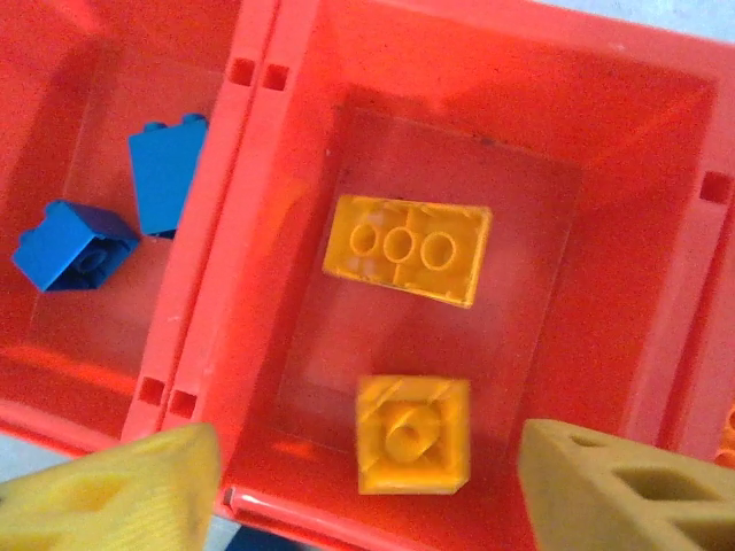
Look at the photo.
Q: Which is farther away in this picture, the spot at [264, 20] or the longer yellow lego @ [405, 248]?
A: the longer yellow lego @ [405, 248]
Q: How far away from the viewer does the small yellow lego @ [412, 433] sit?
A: approx. 0.148 meters
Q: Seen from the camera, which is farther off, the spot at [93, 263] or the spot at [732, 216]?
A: the spot at [93, 263]
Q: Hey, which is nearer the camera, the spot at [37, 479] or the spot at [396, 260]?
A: the spot at [37, 479]
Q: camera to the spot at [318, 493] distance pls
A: approx. 0.159 meters
